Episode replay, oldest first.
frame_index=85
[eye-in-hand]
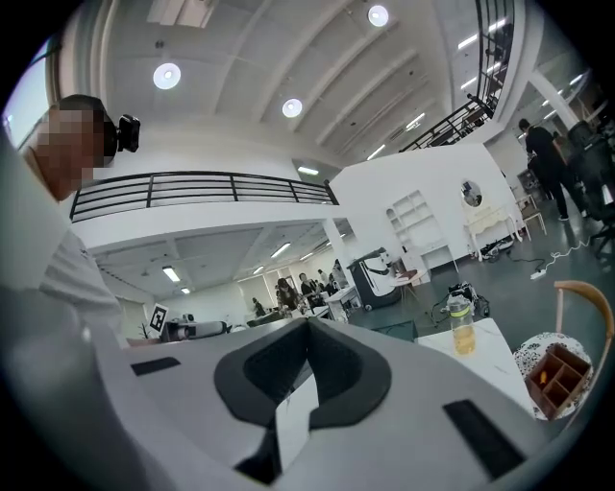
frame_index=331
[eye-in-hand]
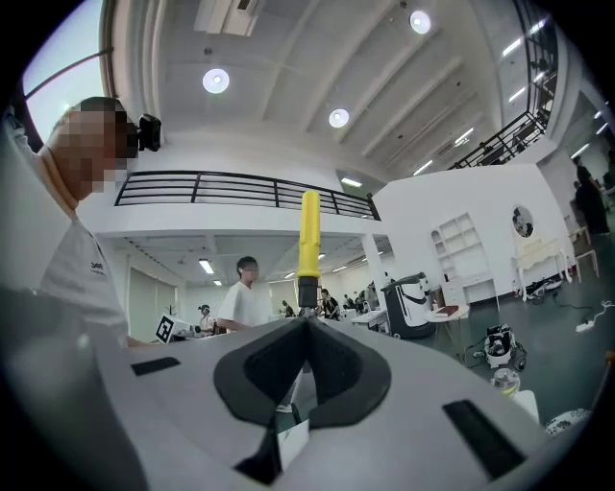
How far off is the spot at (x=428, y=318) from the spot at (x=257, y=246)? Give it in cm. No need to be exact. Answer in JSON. {"value_cm": 324}
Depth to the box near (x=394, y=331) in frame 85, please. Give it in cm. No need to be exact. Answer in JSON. {"value_cm": 47}
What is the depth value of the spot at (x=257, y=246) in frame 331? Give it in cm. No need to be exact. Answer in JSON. {"value_cm": 320}
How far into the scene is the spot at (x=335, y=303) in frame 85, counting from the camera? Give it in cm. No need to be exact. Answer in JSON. {"value_cm": 293}
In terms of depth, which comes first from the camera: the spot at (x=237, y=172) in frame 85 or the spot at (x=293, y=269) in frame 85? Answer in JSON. {"value": "spot at (x=237, y=172) in frame 85"}
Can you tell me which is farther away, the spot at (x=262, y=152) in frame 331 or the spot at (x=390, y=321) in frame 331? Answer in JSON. {"value": "spot at (x=262, y=152) in frame 331"}
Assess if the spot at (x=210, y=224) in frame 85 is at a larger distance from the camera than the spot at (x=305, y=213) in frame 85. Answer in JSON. {"value": false}
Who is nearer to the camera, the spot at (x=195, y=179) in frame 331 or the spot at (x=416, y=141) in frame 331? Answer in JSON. {"value": "spot at (x=195, y=179) in frame 331"}
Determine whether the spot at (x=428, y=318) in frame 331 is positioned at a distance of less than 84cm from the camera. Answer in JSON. {"value": false}
